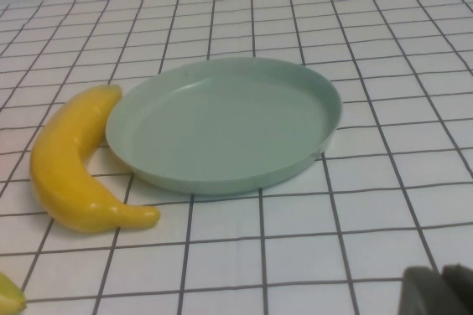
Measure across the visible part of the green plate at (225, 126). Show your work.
Physical size ≈ 18.5 cm
Edges: (106, 137), (339, 115)
Apparent size = √((339 - 106)² + (137 - 115)²) = 234 px
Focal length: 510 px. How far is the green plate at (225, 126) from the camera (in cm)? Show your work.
Depth = focal length · physical size / apparent size = 510 · 18.5 / 234 = 40.3 cm
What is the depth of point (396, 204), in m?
0.34
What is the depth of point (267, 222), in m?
0.34
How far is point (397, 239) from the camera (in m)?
0.32
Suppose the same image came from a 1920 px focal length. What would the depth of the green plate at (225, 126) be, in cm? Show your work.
Depth = focal length · physical size / apparent size = 1920 · 18.5 / 234 = 151.8 cm
